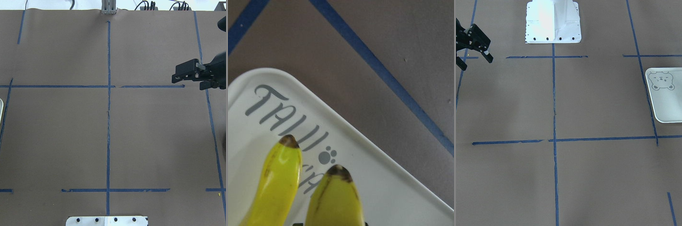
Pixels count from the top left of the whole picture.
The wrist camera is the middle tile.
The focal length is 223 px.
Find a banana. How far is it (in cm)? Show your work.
Pixel: (334, 201)
Edges: (310, 197), (359, 197)
Apparent size = 359 - 310 = 49 px
Physical size: about 3.1 cm
Depth = focal length * physical size / apparent size = 223 * 3.1 / 49 = 14.1 cm
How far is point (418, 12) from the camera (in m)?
0.198
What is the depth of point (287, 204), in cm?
17.9
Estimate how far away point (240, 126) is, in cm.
18.2
